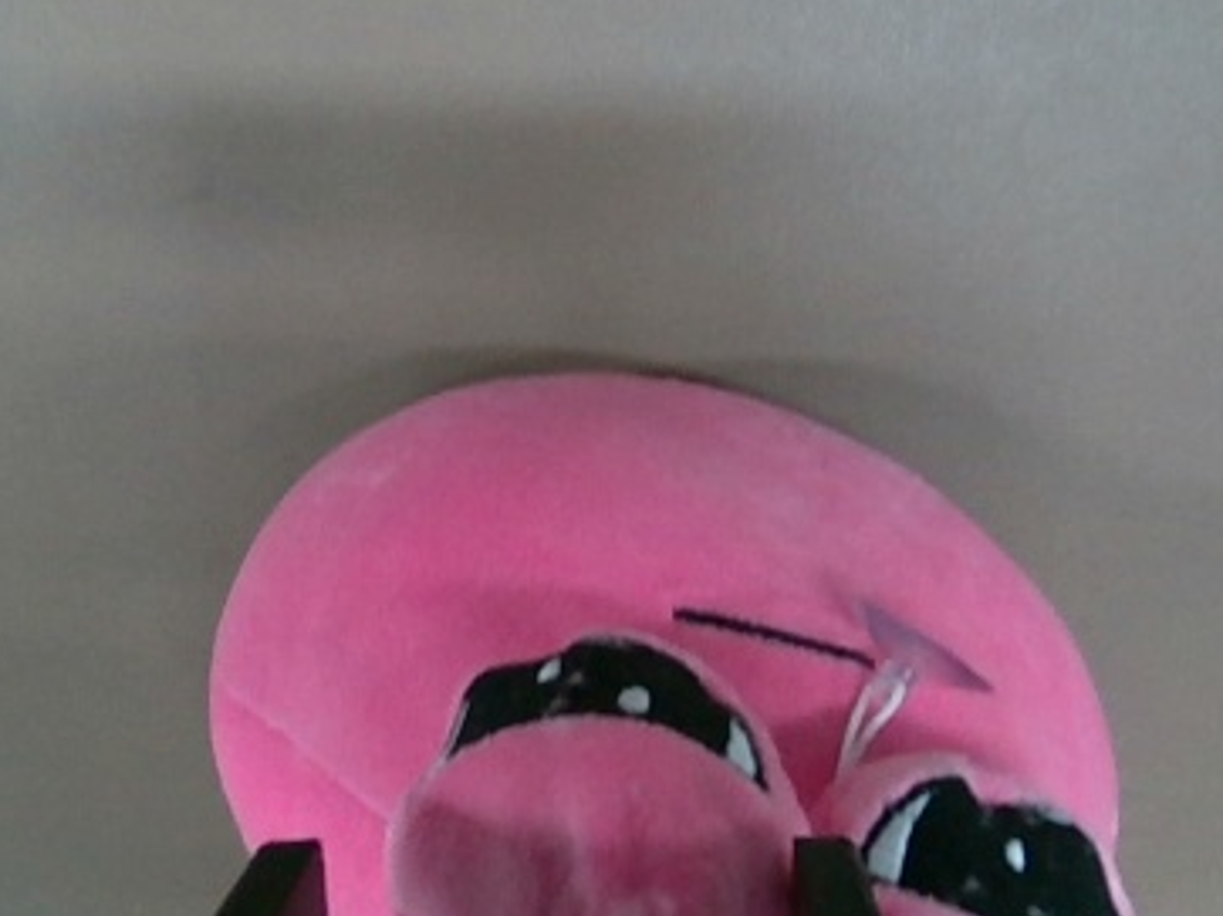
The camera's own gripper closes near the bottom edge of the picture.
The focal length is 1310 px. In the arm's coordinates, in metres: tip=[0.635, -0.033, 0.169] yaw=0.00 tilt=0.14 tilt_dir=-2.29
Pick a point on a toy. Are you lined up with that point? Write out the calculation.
Toy: pixel (592, 637)
Where the gripper would land: (557, 897)
Offset right in the image ≈ 0.000 m
Offset up in the image ≈ 0.019 m
Image right, in the arm's axes = (cos(yaw), sin(yaw)) = (cos(0.00), sin(0.00)) = (1.000, 0.000)
Image up, in the arm's axes = (-sin(yaw), cos(yaw)) = (0.000, 1.000)
Move = offset right × image right + offset up × image up = 0.000 × (1.000, 0.000) + 0.019 × (0.000, 1.000) = (0.000, 0.019) m
Goal = tip + move = (0.635, -0.033) + (0.000, 0.019) = (0.635, -0.014) m
Distance to move = √(0.000² + 0.019²) = 0.019 m
Lined up (within 0.02 m)? 0.019 < 0.02, so yes
